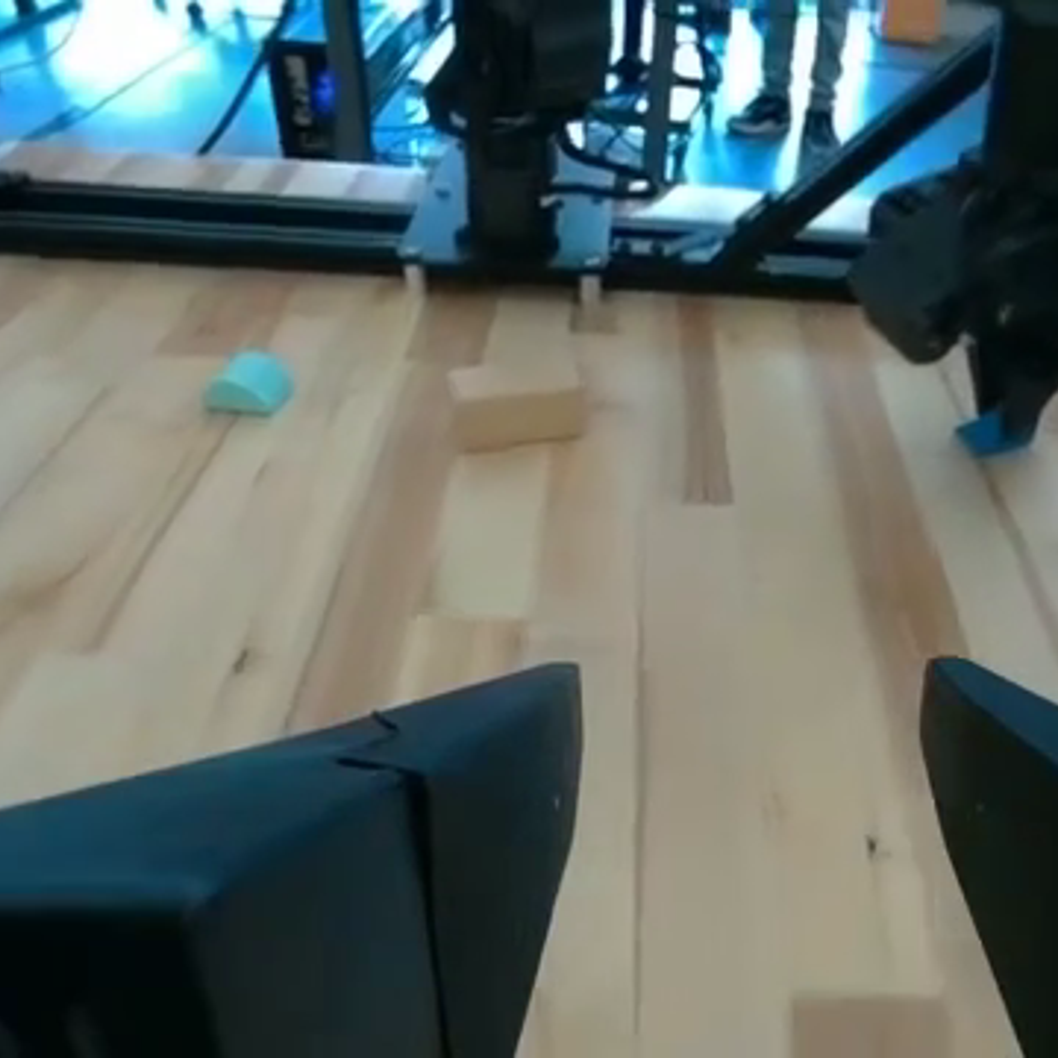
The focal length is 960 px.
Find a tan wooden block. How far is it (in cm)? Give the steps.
Pixel: (518, 407)
Endpoints: (454, 412), (583, 396)
Size in the image = sqrt((583 - 454)**2 + (412 - 396)**2) = 130 px
Physical size ~ 6.2 cm
Depth = focal length * physical size / size in the image = 960 * 6.2 / 130 = 45.8 cm
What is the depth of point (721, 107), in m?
3.443
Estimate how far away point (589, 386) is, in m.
0.515
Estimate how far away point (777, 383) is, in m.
0.533
